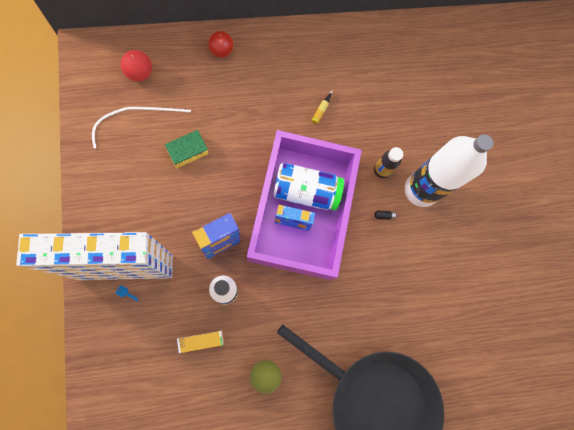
> Can you see whether the box @ (200, 342) or the plug @ (384, 215) is farther from the camera?
the plug
> What's the depth to the jar @ (308, 187)?
40.2 inches
> What is the distance between the camera and the point at (367, 147)?
45.0 inches
> Depth estimate for the bottle @ (388, 163), please.
41.1 inches
> How far off is the point at (419, 403) from whoever took this picture?
39.9 inches
